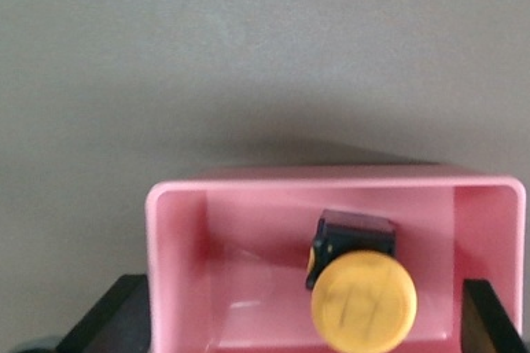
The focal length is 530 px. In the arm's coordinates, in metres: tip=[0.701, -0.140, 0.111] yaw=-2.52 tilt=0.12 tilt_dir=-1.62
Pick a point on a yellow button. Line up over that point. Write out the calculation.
Yellow button: at (363, 302)
Where the gripper would land: (306, 212)
Gap right in the image ~ 0.019 m
Gap up in the image ~ -0.015 m
Image right, in the arm's axes = (cos(yaw), sin(yaw)) = (cos(-2.52), sin(-2.52)) = (-0.813, -0.582)
Image up, in the arm's axes = (-sin(yaw), cos(yaw)) = (0.582, -0.813)
Move = gap right * image right + gap up * image up = 0.019 * (-0.813, -0.582) + (-0.015) * (0.582, -0.813) = (-0.024, 0.001) m
Target = tip + move = (0.701, -0.140) + (-0.024, 0.001) = (0.677, -0.139) m
Length of the move = sqrt((-0.024)**2 + 0.001**2) = 0.024 m
Already lined up (within 0.02 m)? 0.024 >= 0.02, so no
